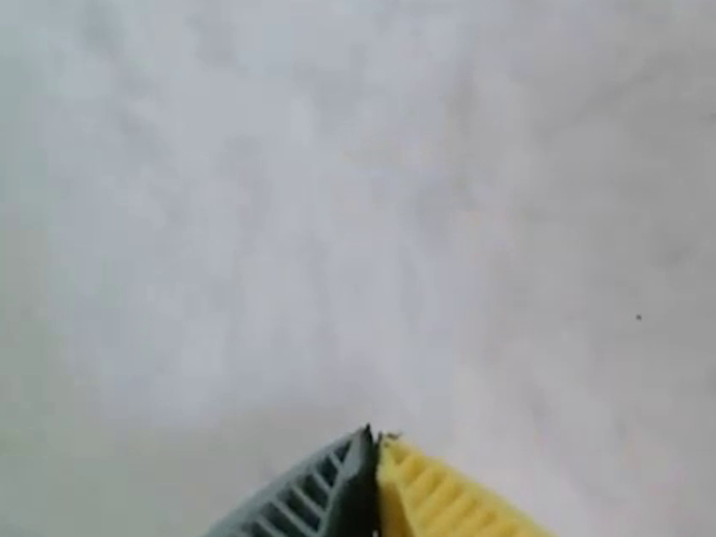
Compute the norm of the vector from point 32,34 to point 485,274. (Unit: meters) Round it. It comes to 0.11 m.
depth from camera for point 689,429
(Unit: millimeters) Close to 132 mm.
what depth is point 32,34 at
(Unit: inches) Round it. Somewhere near 7 in.
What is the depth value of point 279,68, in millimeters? Maybe 161 mm.
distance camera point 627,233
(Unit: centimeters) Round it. Around 14 cm.
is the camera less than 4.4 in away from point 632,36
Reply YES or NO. NO
